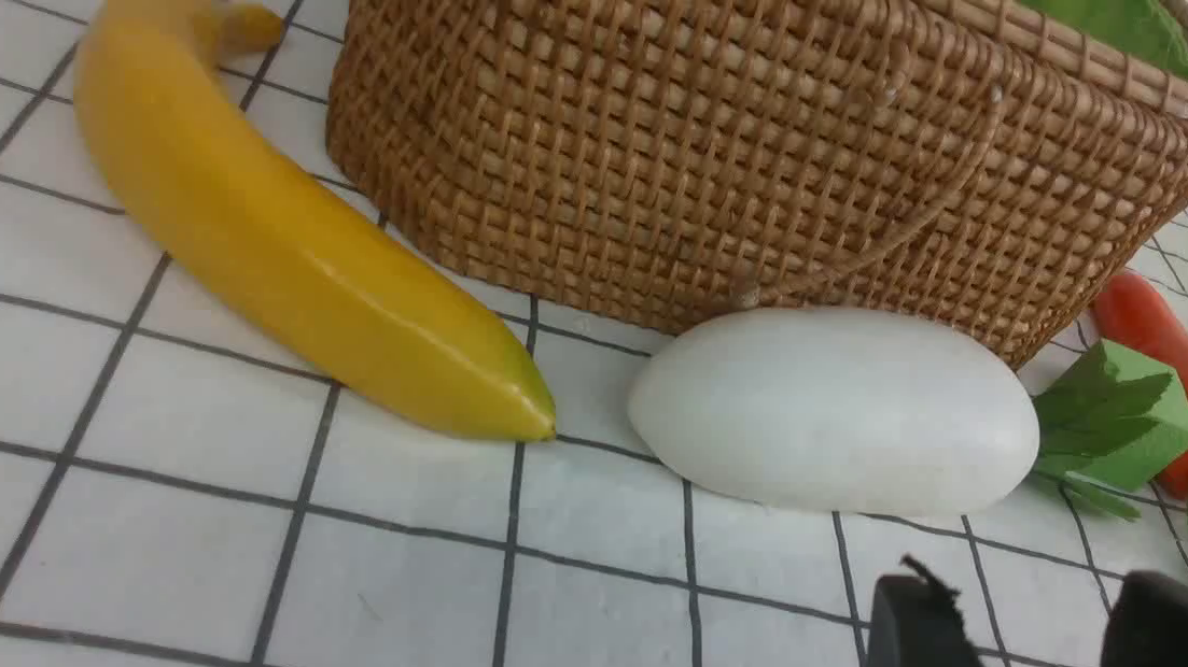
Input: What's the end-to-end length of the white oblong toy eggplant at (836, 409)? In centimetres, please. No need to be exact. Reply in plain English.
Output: Lengthwise, the white oblong toy eggplant at (836, 409) comes in at around 12 cm.
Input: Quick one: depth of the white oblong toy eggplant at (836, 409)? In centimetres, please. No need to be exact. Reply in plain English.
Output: In camera coordinates, the white oblong toy eggplant at (836, 409) has a depth of 26 cm.
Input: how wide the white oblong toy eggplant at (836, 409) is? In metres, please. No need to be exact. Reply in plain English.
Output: The width of the white oblong toy eggplant at (836, 409) is 0.06 m.
